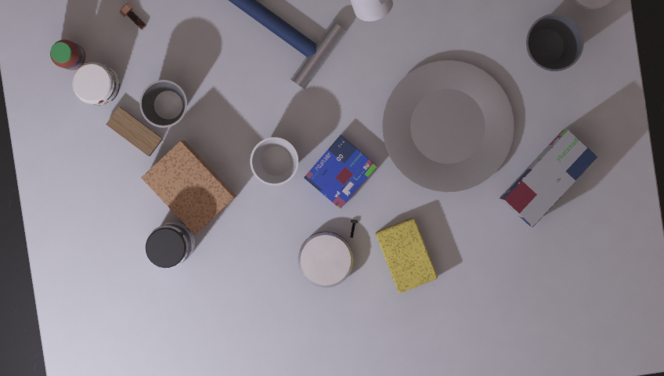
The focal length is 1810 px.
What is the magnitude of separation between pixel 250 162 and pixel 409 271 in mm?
294

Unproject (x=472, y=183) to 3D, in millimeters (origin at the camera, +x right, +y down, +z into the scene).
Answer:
(216, -7, 2786)

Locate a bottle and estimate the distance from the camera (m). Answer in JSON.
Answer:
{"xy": [67, 55], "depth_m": 2.679}

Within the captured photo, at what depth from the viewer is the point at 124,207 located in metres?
2.802

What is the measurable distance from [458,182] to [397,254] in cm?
14.6

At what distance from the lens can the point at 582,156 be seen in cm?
272.5

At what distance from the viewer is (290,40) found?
277.3cm

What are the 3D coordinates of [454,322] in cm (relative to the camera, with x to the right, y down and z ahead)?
(18.9, 20.8, 280.6)

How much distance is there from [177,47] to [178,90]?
0.094 m

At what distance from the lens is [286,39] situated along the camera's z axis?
2.774 metres

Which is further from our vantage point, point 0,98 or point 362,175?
point 0,98

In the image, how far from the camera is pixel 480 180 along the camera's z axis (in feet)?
9.139

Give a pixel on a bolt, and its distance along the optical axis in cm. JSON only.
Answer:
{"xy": [132, 16], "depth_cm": 278.3}

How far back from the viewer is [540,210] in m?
2.726

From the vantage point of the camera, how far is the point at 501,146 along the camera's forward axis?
2786 millimetres

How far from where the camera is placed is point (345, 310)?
2.805 m

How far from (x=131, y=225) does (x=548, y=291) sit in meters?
0.653

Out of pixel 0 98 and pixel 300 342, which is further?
pixel 0 98
